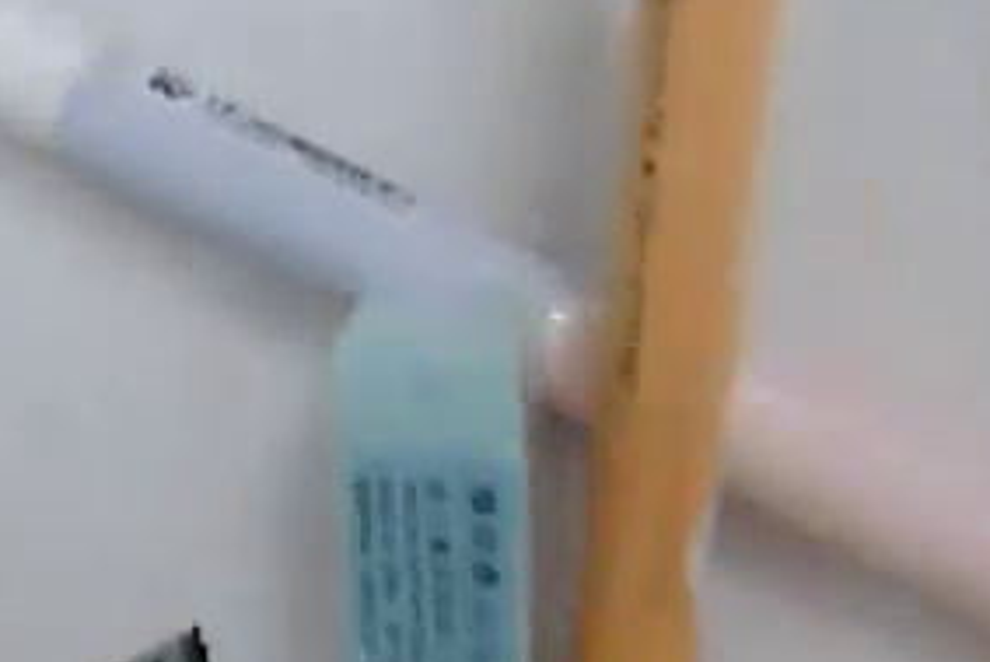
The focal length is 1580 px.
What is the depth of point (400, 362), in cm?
15.0
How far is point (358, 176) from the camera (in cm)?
16.3
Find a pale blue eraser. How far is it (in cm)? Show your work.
Location: (432, 411)
Endpoints: (352, 642), (527, 635)
Size in the image = sqrt((527 - 352)**2 + (642 - 635)**2) = 175 px
True size ~ 1.7 cm
Distance from the camera = focal length * true size / size in the image = 1580 * 1.7 / 175 = 15.3 cm
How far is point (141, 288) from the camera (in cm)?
17.1
